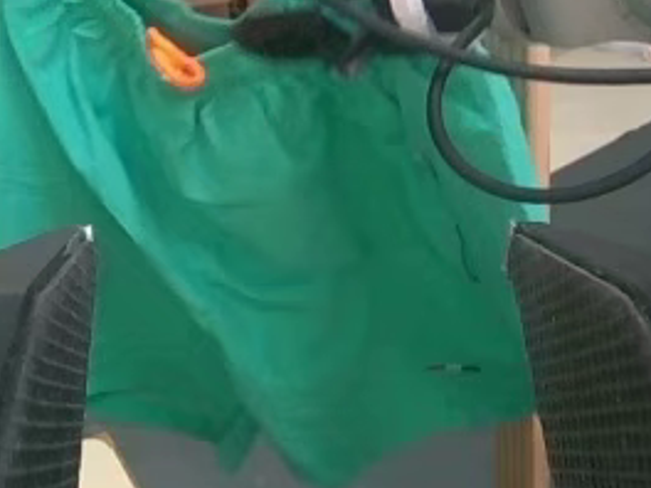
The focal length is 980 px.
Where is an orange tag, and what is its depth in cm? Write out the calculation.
Pixel: (178, 67)
Edges: (146, 44), (200, 83)
Apparent size = √((200 - 146)² + (83 - 44)²) = 67 px
Real size ≈ 3.2 cm
Depth = focal length × real size / apparent size = 980 × 3.2 / 67 = 46.8 cm
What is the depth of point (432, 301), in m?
0.474
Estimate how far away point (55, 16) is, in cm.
47.1
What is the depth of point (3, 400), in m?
0.071
